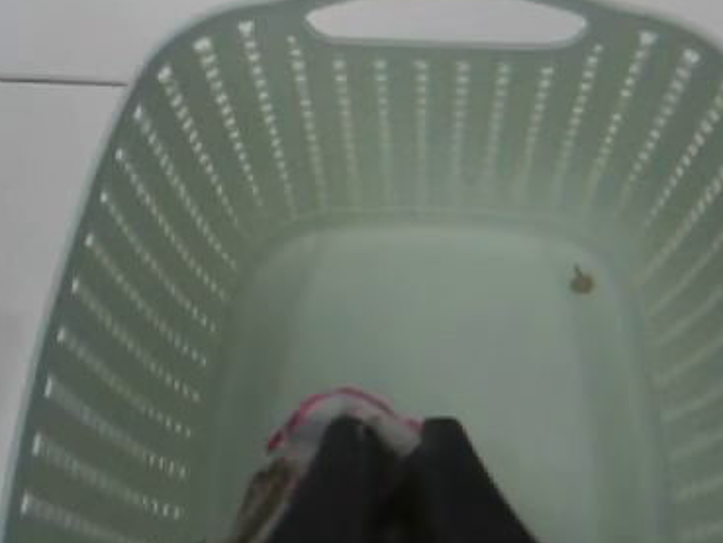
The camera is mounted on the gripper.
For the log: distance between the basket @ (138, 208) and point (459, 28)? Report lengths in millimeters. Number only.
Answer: 157
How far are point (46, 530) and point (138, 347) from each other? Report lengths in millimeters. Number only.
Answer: 54
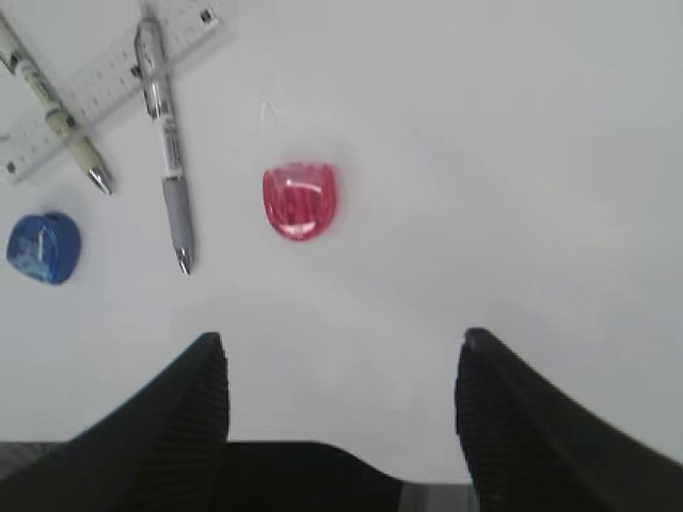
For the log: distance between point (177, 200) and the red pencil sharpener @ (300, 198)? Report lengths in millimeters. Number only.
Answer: 74
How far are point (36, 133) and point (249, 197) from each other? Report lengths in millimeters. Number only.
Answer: 131
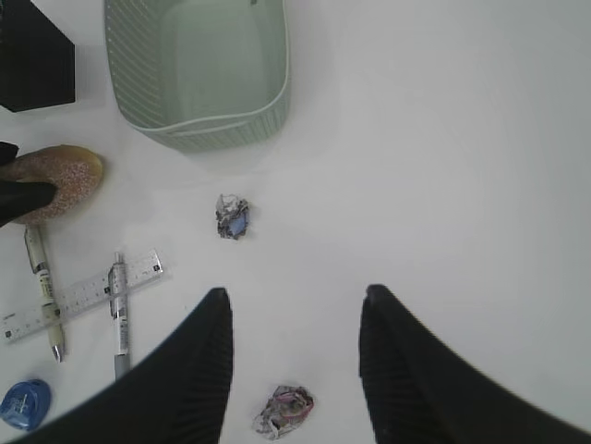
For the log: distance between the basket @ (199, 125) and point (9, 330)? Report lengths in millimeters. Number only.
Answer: 275
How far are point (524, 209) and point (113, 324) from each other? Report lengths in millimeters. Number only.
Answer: 395
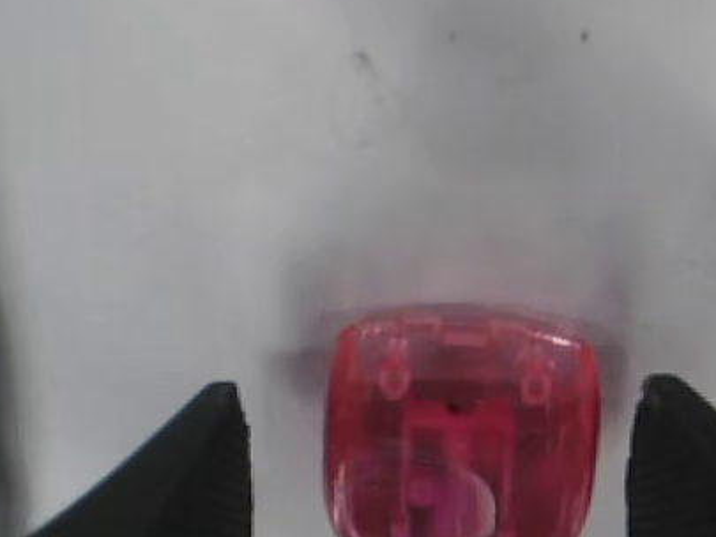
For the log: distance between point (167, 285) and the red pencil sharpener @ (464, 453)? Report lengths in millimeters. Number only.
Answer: 49
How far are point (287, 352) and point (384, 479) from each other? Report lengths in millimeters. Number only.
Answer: 25
